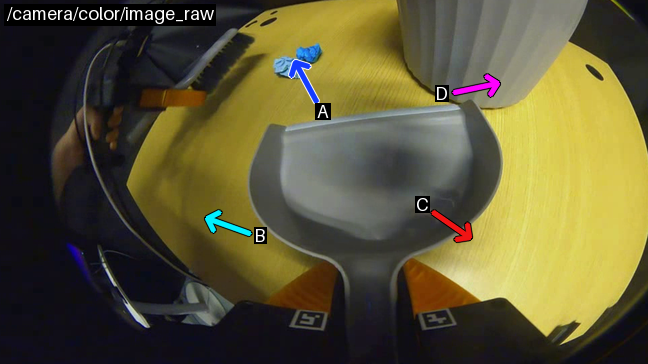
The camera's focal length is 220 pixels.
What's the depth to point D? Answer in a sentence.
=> Point D sits 12.6 cm from the camera.
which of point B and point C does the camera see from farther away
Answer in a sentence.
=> Of point B and point C, the camera is farther from point B.
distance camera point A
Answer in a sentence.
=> Point A lies at roughly 27.3 cm from the camera.
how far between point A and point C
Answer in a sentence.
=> The real-world distance between point A and point C is approximately 33.3 cm.
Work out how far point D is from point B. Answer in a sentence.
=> Between point D and point B, the distance is 38.0 cm.
